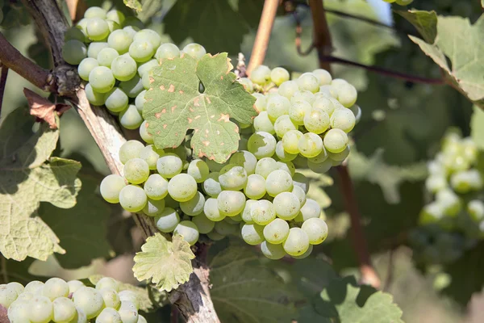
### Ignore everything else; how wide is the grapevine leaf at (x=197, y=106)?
2.1 in

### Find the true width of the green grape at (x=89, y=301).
0.6 in

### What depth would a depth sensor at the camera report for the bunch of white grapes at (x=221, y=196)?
16.8 in

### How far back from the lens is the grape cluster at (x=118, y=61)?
17.5 in

